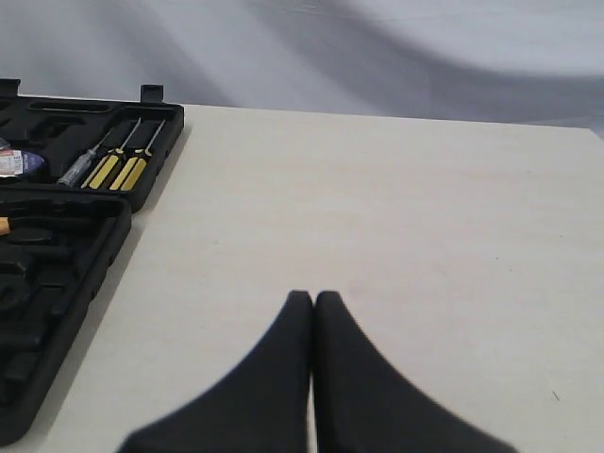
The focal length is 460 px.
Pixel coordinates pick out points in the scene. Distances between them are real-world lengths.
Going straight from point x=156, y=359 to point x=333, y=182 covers 27 cm.
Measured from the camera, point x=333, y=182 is 52 cm away.
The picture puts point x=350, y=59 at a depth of 89 cm.
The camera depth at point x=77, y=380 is 30 cm.
